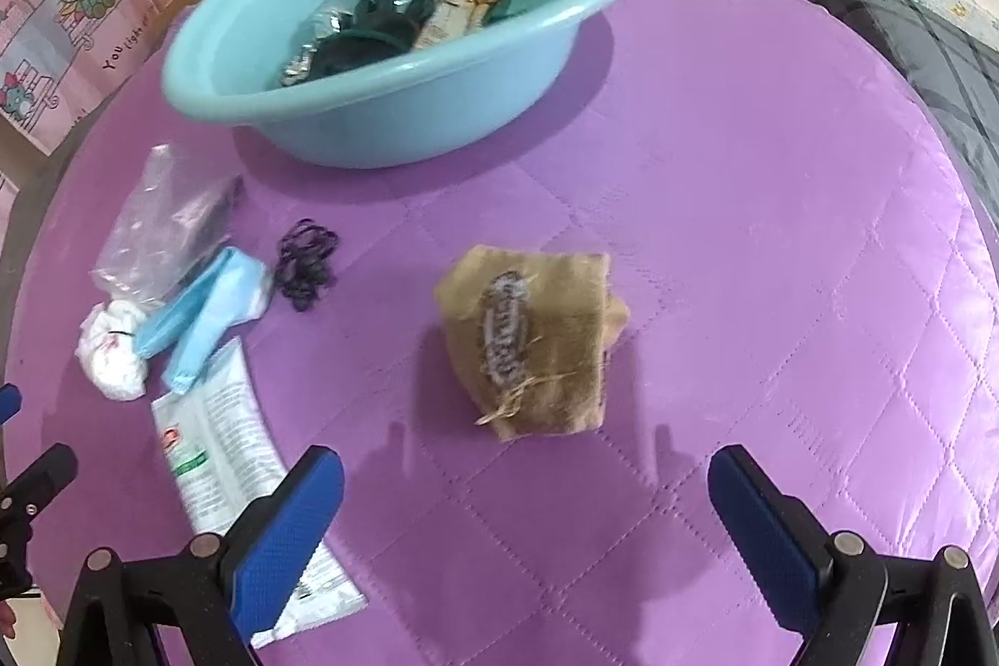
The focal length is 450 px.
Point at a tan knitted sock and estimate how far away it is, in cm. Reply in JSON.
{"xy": [530, 323], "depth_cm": 15.6}
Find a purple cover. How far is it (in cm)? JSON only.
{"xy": [563, 597], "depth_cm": 15.3}
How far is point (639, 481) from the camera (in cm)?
16.6
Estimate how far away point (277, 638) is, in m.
0.145
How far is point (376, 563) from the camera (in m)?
0.162
